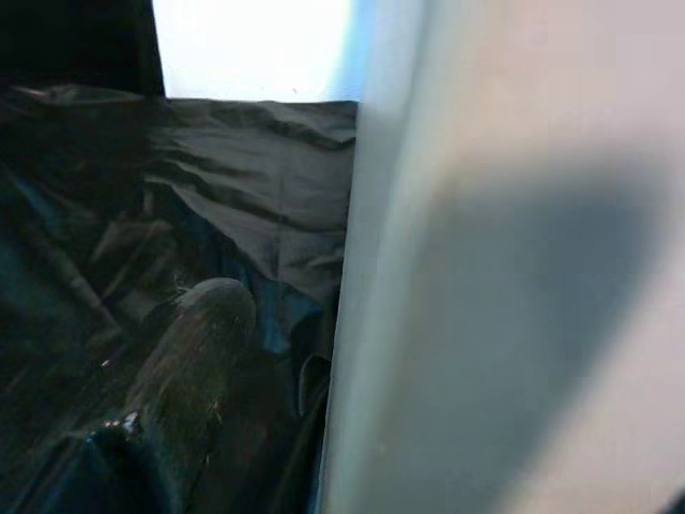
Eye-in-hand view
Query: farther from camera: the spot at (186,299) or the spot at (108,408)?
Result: Looks like the spot at (186,299).
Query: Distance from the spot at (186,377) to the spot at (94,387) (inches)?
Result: They're about 0.5 inches apart.
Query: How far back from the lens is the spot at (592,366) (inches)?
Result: Roughly 2.5 inches from the viewpoint.
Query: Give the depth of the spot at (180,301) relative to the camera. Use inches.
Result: That's 3.2 inches.
